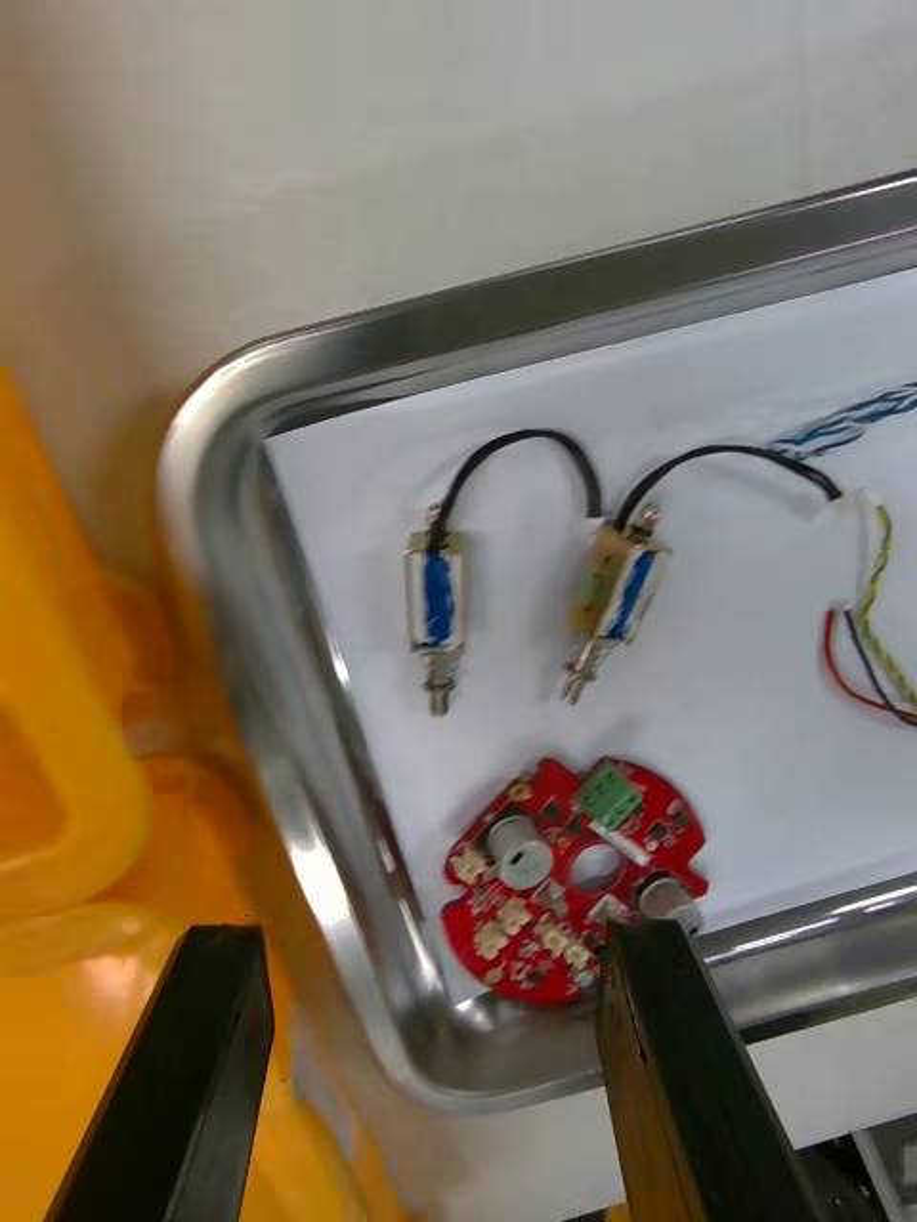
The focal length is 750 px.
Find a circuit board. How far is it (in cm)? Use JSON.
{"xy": [539, 884], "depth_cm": 23.9}
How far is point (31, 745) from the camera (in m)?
0.139
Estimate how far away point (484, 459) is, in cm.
19.5
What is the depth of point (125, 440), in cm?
18.4
